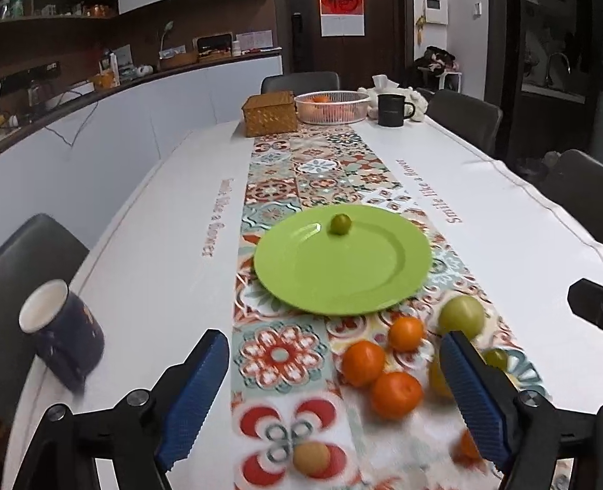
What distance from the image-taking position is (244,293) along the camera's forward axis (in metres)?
0.371

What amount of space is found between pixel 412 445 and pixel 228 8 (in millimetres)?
2354

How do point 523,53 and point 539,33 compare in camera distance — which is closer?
point 523,53

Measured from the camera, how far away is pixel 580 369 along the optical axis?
213mm

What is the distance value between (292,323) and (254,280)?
8.8cm

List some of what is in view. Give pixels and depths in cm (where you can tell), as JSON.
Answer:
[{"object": "wicker box", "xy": [270, 114], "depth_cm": 87.7}, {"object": "green plate", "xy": [379, 276], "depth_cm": 36.3}, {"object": "black mug", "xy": [392, 109], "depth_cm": 86.9}, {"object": "dark blue mug", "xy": [60, 328]}]

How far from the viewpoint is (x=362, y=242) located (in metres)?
0.421

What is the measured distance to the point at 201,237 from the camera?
0.485 metres

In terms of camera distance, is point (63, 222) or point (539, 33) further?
point (539, 33)

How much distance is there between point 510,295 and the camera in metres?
0.316

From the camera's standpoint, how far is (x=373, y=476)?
0.189 meters

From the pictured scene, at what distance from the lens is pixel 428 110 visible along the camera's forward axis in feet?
3.263

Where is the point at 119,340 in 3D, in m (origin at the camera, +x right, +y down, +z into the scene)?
(-0.219, 0.111, 0.323)

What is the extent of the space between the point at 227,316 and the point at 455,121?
0.881 metres

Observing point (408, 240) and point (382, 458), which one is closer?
point (382, 458)

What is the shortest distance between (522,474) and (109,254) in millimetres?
573

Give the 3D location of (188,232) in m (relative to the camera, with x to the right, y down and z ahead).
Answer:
(-0.185, -0.020, 0.499)

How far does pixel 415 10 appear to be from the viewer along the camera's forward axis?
1.741m
